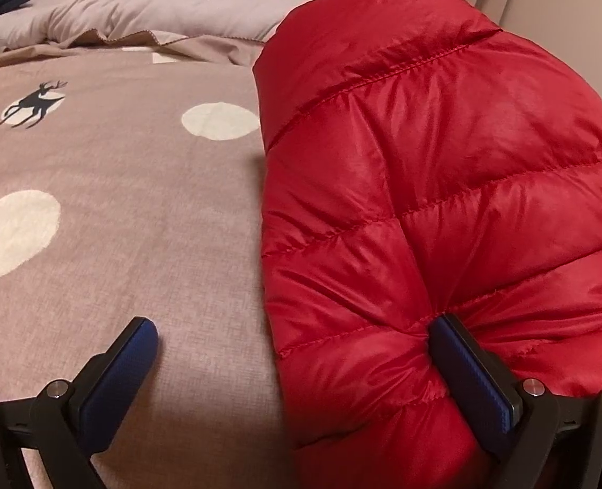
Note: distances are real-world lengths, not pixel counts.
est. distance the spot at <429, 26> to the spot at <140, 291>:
15 cm
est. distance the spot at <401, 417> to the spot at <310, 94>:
11 cm
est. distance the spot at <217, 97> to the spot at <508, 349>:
25 cm
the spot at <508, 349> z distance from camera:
8 cm
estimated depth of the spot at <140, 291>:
11 cm
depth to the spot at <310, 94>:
11 cm
